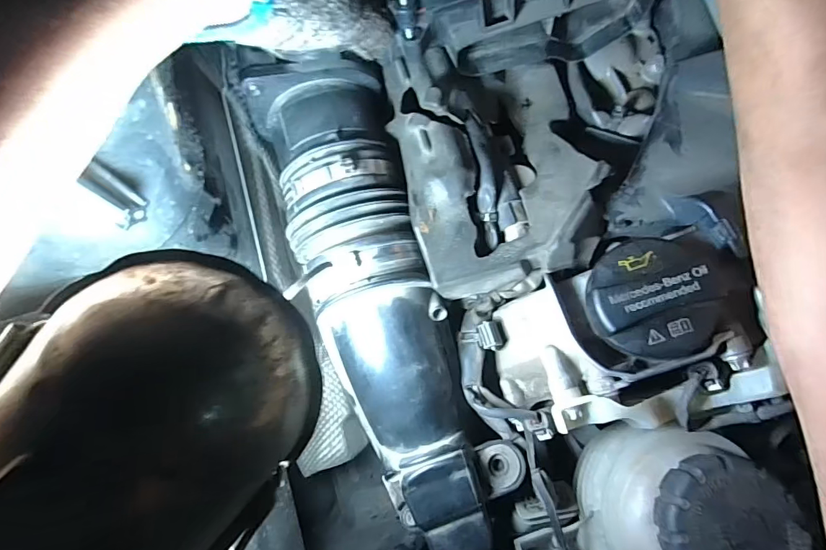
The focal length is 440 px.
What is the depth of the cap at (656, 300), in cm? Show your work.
Endpoints: (584, 295), (727, 295)
Actual span ~ 7.2 cm
Span in pixels = 727 - 584 = 143 px
Depth = focal length * actual span / span in pixels = 440 * 7.2 / 143 = 22.2 cm
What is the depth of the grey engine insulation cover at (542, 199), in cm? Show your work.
Endpoints: (516, 71), (516, 288)
Actual span ~ 13.0 cm
Span in pixels = 288 - 71 = 217 px
Depth = focal length * actual span / span in pixels = 440 * 13.0 / 217 = 26.4 cm
